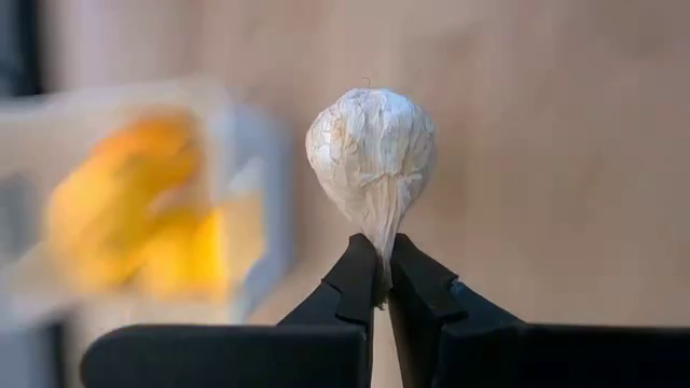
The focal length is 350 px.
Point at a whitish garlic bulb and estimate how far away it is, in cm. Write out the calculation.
Position in the image: (370, 144)
Opposite edges: (339, 207), (434, 148)
Span in the image = √((434 - 339)² + (207 - 148)²) = 112 px
True span ≈ 3.3 cm
Depth = focal length · true span / span in the image = 350 · 3.3 / 112 = 10.3 cm
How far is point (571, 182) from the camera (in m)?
0.197
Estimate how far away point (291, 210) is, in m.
0.245
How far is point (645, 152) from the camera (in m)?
0.186
